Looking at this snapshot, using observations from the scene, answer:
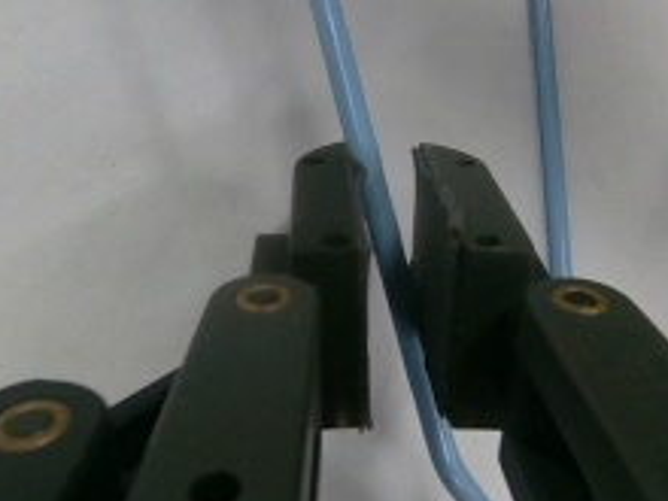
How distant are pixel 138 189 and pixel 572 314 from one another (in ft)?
0.22

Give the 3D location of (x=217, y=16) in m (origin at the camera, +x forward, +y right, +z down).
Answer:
(0.120, -0.021, -0.042)

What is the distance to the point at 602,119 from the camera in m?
0.17

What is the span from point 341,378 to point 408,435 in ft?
0.13

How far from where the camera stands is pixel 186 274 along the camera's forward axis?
0.346ft

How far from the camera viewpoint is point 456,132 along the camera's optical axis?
5.56 inches

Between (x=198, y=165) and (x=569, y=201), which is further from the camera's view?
(x=569, y=201)

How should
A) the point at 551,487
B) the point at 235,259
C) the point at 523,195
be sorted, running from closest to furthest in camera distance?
the point at 551,487 → the point at 235,259 → the point at 523,195

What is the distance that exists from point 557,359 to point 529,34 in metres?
0.12

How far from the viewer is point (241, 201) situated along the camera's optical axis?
0.371 feet

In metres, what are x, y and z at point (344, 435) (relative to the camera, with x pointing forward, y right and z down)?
(0.112, 0.002, 0.032)

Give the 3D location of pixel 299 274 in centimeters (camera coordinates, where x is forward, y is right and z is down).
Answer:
(8.2, -0.4, 0.3)

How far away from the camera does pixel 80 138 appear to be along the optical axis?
0.10m

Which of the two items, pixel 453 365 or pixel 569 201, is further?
pixel 569 201

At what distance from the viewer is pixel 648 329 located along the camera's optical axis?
0.07m

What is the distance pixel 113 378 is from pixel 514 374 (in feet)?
0.19

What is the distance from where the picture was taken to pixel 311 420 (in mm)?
61

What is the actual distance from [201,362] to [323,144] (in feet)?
0.22

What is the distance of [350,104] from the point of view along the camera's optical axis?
0.335 feet

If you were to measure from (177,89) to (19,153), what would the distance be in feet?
0.09

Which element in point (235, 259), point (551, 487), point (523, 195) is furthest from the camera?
point (523, 195)

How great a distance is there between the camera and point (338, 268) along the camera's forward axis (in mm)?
81
